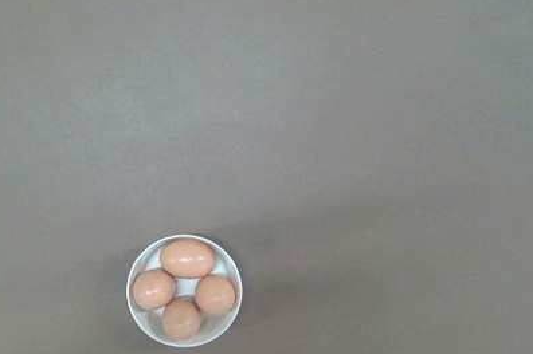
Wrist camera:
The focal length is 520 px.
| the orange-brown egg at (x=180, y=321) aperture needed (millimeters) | 39 |
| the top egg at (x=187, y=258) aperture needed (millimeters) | 54 |
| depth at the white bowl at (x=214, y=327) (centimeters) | 54.8 |
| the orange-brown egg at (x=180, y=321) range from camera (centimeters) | 53.6 |
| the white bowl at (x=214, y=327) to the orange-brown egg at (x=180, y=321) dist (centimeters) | 3.8 |
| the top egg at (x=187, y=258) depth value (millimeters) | 536 |
